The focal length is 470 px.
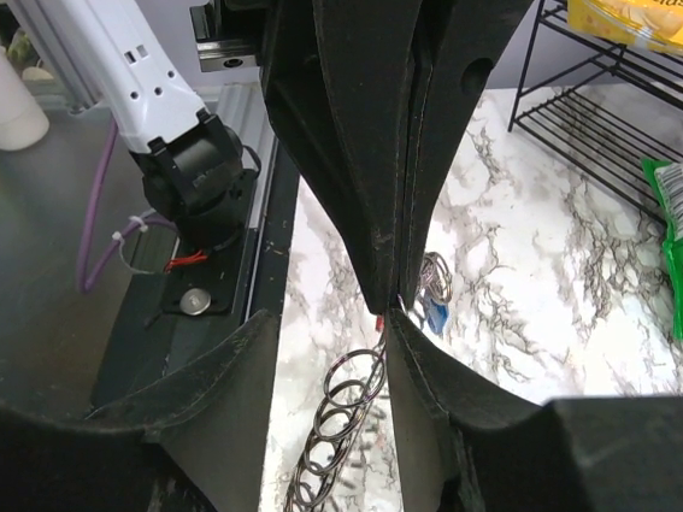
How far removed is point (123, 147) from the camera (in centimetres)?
62.8

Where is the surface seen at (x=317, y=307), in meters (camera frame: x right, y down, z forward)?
(-0.023, 0.050, 0.456)

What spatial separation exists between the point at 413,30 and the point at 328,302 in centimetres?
38.0

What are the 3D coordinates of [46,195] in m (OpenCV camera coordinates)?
(-0.363, -0.074, 0.583)

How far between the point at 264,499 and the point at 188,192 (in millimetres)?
253

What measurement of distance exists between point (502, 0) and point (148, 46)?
0.341 meters

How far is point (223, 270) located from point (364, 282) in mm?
357

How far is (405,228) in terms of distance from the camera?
0.130 metres

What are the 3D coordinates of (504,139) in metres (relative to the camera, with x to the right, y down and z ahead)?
(0.201, -0.144, 0.581)

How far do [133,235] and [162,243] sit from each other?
0.040m

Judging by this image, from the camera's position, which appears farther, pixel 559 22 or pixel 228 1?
pixel 559 22

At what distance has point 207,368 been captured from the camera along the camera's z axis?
0.097 meters

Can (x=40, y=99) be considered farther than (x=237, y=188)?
Yes

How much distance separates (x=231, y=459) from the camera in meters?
0.087

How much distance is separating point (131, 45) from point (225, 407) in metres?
0.351

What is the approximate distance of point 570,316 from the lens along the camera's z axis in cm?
42.7

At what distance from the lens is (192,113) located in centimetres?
39.1

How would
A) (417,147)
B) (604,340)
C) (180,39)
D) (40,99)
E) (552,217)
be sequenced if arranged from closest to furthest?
1. (417,147)
2. (604,340)
3. (552,217)
4. (180,39)
5. (40,99)

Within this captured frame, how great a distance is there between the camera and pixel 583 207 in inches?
19.81

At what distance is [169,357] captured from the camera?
0.434m

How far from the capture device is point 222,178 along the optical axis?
1.383 ft

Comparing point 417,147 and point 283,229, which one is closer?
point 417,147

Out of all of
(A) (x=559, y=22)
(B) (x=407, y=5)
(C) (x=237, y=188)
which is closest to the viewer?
(B) (x=407, y=5)
